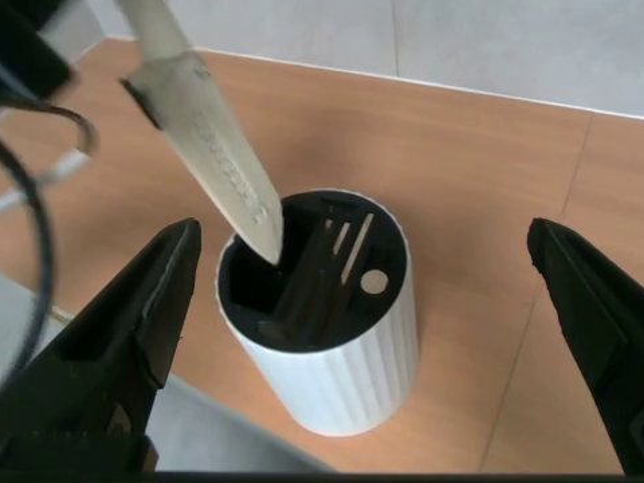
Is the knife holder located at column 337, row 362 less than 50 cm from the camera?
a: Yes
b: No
a
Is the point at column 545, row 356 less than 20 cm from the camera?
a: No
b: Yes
a
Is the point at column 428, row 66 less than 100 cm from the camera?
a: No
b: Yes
b
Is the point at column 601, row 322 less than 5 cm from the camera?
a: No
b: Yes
a
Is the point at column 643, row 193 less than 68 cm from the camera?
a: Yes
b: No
a
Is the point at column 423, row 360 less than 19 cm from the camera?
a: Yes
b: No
b
